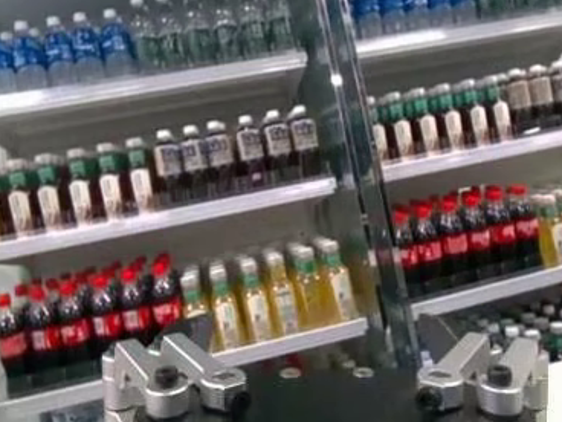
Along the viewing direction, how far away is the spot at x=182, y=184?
4.2 ft
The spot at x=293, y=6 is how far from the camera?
4.5 ft
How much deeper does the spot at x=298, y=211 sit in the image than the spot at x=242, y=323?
1.1 ft
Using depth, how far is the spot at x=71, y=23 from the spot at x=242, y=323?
3.3 ft
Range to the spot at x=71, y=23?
4.8 ft
